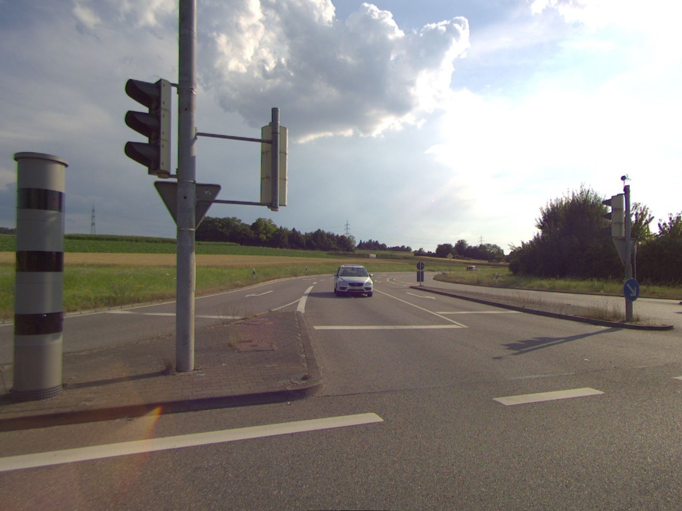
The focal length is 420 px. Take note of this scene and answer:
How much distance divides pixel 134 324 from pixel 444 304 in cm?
1016

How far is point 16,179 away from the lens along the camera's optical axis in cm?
426

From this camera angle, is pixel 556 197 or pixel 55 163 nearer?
pixel 55 163

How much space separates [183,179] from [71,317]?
7.81 meters

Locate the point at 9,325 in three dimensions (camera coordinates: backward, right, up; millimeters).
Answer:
(-9386, -7216, -1474)

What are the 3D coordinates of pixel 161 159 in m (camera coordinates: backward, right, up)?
(-5.33, -2.24, 1.16)

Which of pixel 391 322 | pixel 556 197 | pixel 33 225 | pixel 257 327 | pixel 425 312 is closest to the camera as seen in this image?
pixel 33 225

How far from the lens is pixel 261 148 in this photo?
20.0 feet

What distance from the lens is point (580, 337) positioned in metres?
8.65

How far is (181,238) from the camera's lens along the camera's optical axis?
544cm

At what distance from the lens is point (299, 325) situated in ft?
29.6

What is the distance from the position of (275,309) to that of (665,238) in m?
32.9

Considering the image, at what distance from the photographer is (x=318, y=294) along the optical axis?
19.3 meters

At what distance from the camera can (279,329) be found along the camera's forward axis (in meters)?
8.38

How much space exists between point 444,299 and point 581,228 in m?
31.8

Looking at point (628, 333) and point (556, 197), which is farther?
point (556, 197)

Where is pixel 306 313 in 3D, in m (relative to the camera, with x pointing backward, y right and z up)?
(-11.91, -0.96, -1.57)

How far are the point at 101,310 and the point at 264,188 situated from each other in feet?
28.9

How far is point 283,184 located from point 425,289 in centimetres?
1893

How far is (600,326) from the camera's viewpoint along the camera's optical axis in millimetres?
10012

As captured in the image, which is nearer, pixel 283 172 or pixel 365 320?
pixel 283 172

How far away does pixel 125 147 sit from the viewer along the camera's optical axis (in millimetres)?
5162

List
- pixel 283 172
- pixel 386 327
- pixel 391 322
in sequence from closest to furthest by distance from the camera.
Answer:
pixel 283 172 < pixel 386 327 < pixel 391 322
